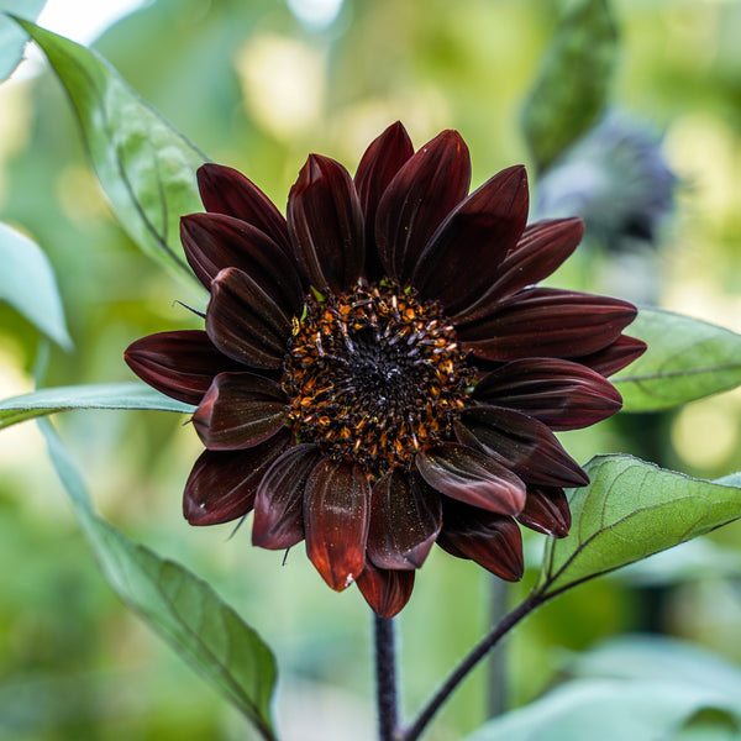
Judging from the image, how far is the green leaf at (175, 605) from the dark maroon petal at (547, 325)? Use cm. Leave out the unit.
10.1
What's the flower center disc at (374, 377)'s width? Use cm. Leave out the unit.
4.0
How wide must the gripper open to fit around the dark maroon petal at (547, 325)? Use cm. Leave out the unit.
1.4
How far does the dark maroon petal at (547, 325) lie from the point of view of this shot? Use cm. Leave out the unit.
26.2
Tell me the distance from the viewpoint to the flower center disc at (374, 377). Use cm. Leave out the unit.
29.2
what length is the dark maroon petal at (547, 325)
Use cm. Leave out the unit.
3.6
